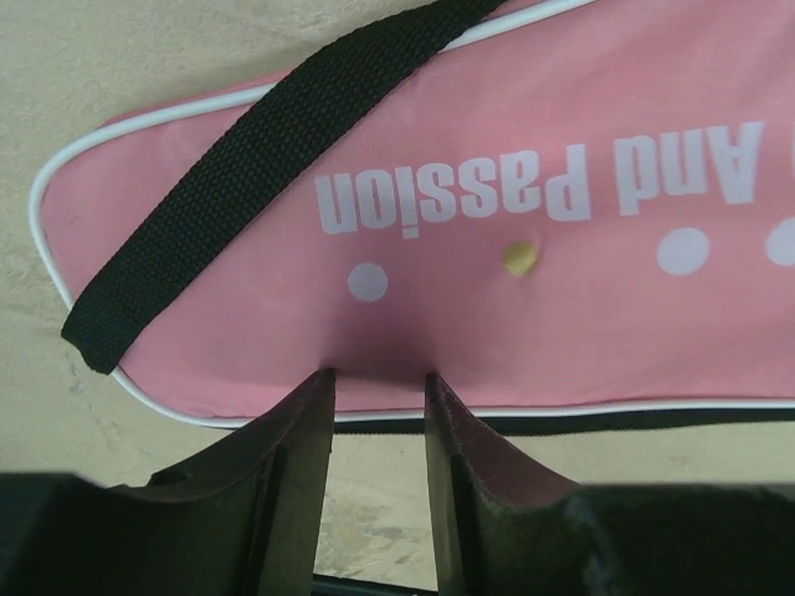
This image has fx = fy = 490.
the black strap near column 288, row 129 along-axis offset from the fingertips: 3.2 centimeters
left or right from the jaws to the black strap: left
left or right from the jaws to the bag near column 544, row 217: right
